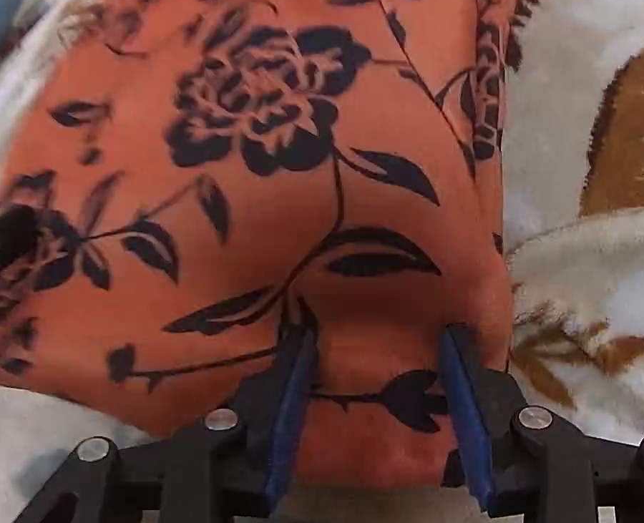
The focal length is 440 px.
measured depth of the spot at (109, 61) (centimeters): 18.0
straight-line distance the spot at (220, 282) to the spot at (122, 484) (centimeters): 7.2
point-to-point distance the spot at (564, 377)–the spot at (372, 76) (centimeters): 11.8
